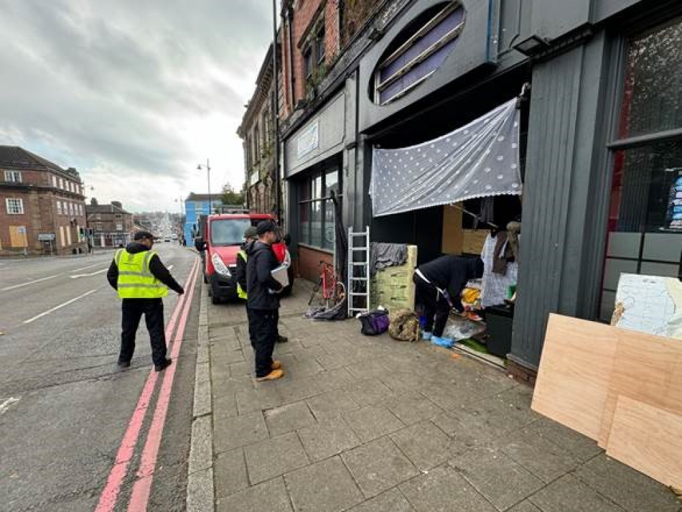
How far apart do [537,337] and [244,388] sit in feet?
10.8

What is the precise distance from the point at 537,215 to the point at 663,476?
224cm

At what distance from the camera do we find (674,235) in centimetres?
253

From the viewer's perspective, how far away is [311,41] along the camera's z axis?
29.9ft

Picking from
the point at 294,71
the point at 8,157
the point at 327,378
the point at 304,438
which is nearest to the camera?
the point at 304,438

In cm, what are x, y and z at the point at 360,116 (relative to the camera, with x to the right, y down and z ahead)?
(40, -286, 612)

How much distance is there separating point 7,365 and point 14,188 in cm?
4796

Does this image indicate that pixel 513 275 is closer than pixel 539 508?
No

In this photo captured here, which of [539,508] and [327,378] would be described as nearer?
[539,508]

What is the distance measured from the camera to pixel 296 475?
219 centimetres

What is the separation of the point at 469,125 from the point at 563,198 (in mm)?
1780

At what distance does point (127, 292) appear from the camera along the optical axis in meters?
3.83

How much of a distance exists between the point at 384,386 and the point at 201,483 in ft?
6.44

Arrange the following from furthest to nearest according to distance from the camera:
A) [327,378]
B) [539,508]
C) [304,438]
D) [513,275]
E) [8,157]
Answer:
[8,157], [513,275], [327,378], [304,438], [539,508]

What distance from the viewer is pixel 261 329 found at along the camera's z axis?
11.6 feet

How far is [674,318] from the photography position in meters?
2.38

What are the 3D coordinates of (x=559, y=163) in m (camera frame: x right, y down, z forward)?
(2.15, -0.91, 2.93)

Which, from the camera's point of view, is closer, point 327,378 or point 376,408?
point 376,408

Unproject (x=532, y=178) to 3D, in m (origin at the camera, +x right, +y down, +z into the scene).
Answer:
(2.05, -0.83, 3.18)

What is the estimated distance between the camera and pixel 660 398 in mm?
2250

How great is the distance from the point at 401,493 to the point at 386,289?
4.29 metres

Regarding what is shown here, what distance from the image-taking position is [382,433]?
8.58 ft

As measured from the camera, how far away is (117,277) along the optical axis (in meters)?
4.00
